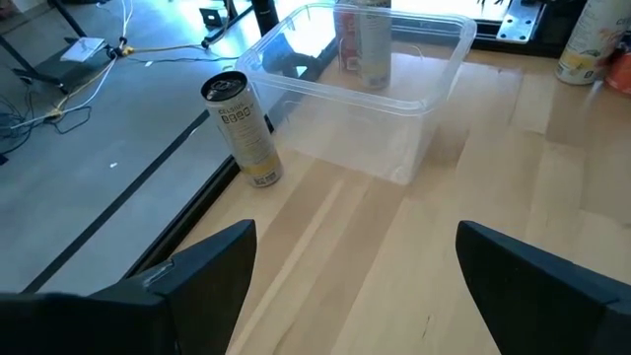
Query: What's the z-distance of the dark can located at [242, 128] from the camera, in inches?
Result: ~14.7 inches.
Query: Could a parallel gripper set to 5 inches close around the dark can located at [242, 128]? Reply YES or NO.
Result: YES.
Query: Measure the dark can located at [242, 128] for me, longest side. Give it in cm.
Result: ~16.0 centimeters.
